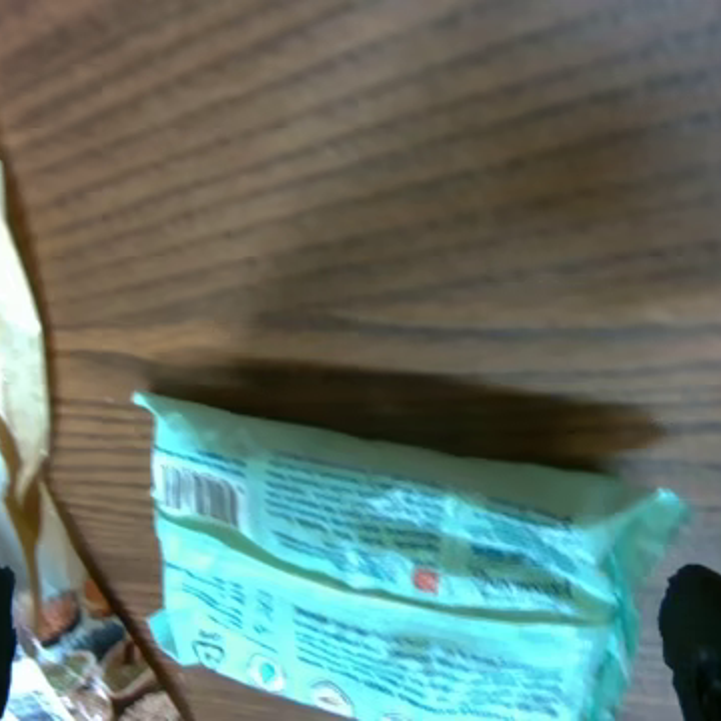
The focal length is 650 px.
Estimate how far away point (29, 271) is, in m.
0.177
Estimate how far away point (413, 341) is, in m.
0.150
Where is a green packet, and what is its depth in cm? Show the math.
Position in the image: (401, 579)
Opposite edges: (160, 539), (635, 625)
Size in pixels = √((635 - 160)² + (625 - 539)²) = 483 px
Physical size ≈ 11.4 cm
Depth = focal length × physical size / size in pixels = 650 × 11.4 / 483 = 15.3 cm
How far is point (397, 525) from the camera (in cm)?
13.9
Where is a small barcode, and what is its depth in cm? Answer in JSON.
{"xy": [201, 493], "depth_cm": 16.0}
